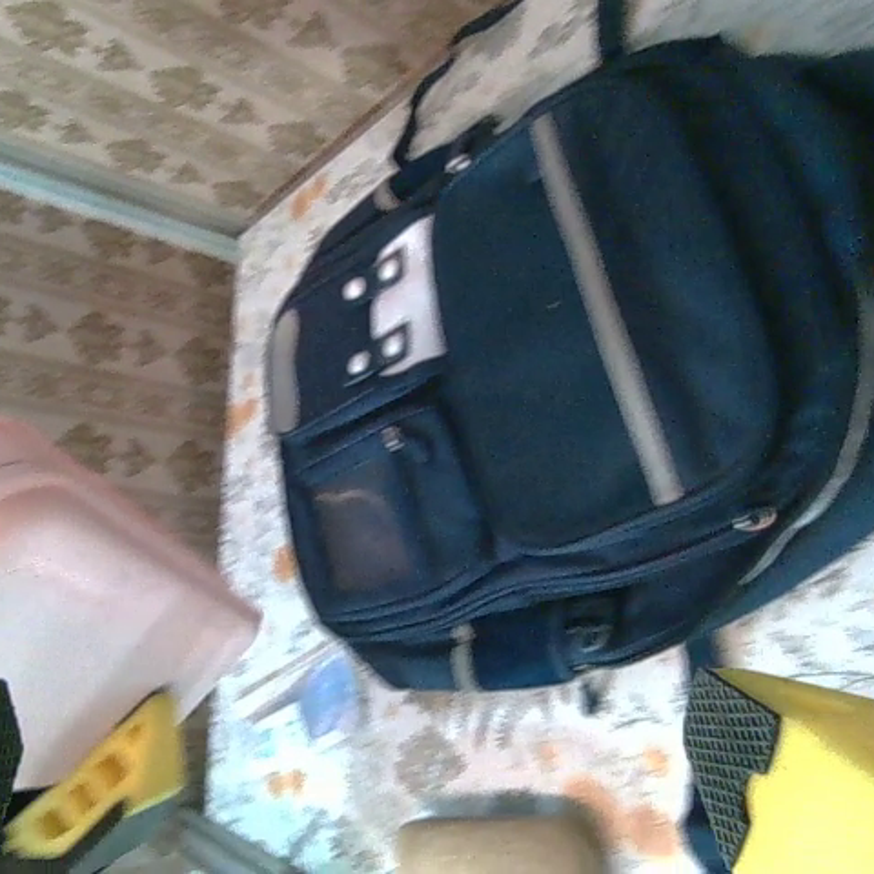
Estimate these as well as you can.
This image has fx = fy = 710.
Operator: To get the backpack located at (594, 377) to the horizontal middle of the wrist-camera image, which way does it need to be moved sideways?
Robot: left
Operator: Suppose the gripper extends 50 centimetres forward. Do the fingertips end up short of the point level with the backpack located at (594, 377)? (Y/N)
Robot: N
